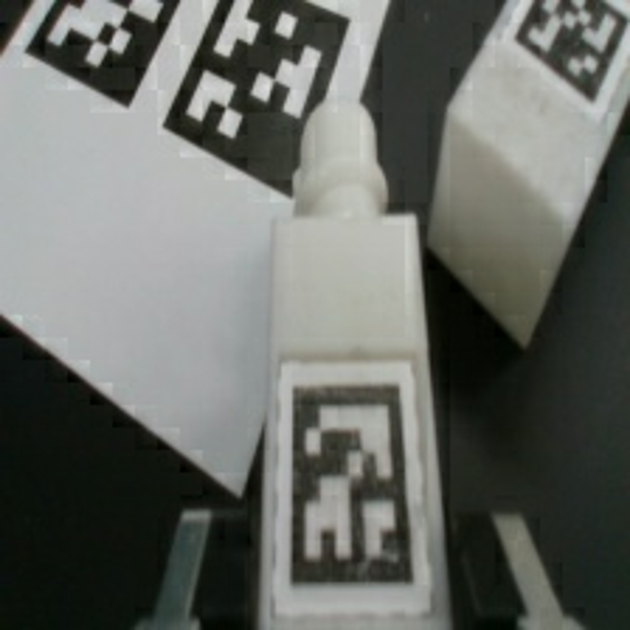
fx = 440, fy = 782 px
**Question:** The spot at pixel (184, 63) — depth? Tell me briefly.
**Answer:** Approximately 155 mm.

**Question:** Distance between the spot at pixel (532, 94) and the spot at pixel (9, 243) please
Tell me briefly.
**Answer:** I get 149 mm.

**Question:** How far does the camera sit from the spot at pixel (46, 369)? Tell me briefly.
**Answer:** It's 124 mm away.

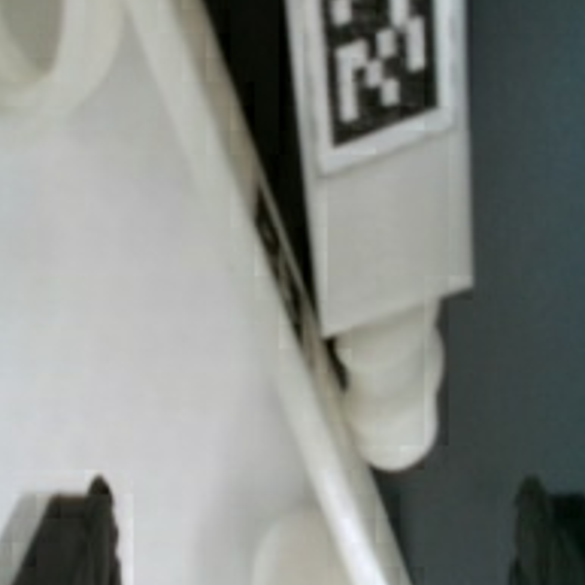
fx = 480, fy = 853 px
**Question:** The spot at pixel (192, 462) — depth? Tell me briefly.
**Answer:** Approximately 136 mm.

**Question:** Distance between the spot at pixel (219, 198) and the spot at pixel (147, 240) please
Tell me briefly.
**Answer:** I get 39 mm.

**Question:** How far does the camera sit from the spot at pixel (344, 301)? Tell me briefly.
**Answer:** It's 100 mm away.

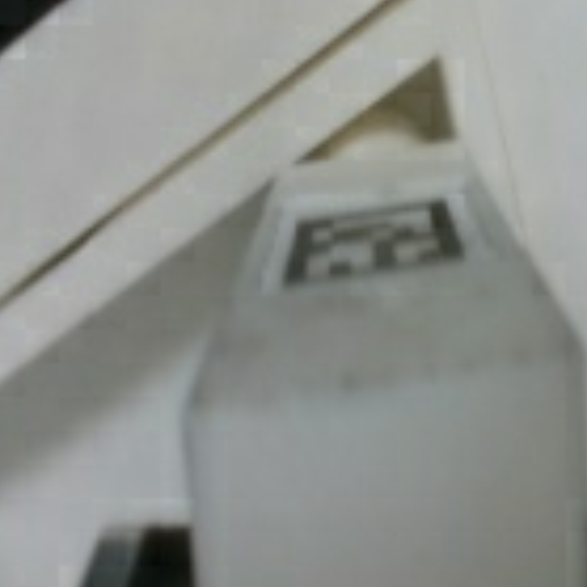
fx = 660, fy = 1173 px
**Question:** The spot at pixel (285, 65) — depth? Tell me briefly.
**Answer:** Approximately 110 mm.

**Question:** Distance between the spot at pixel (141, 187) and the spot at pixel (234, 86) please
Tell me briefly.
**Answer:** I get 19 mm.

**Question:** How far does the camera sit from the spot at pixel (141, 187)? Tell me briefly.
**Answer:** It's 116 mm away.

